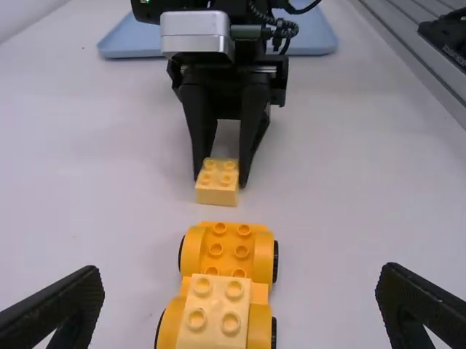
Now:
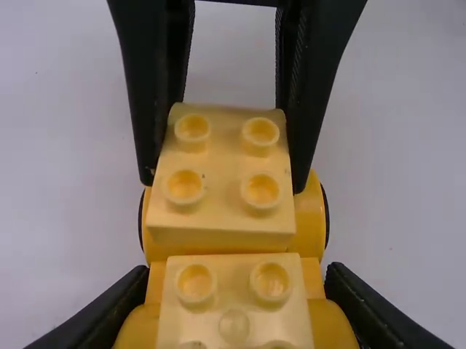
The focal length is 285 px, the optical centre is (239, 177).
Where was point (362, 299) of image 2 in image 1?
on the gripper
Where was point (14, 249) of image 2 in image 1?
[121, 271]
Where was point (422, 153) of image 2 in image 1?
[371, 217]
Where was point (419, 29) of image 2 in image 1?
[381, 124]
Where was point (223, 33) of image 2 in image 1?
hidden
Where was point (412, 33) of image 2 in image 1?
[376, 127]
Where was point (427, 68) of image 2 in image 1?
[382, 155]
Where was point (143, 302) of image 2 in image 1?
on the gripper
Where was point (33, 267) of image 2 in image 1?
[134, 282]
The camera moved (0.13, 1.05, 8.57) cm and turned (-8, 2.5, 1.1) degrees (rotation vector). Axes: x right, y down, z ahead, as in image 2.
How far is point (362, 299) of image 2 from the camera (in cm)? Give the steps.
Match in image 1: it moves with the camera, so can't triangulate
Depth by eye ≈ 6.7 cm
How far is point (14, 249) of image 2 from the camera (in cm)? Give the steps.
Match in image 1: (121, 271)
Lens distortion: small
Corrected for the turn = (121, 271) rotated by (8, -2.5, -1.1) degrees = (112, 232)
Parallax in x = 112 - 14 = 98 px
Pixels from centre = 112 - 239 = -127 px
Depth = (focal length * move right - pixels from centre * move ahead) / parallax = (285 * 0.13 - (-127) * 8.57) / 98 = (37.05 - (-1088.39)) / 98 = 1125.44 / 98 = 11.5 cm
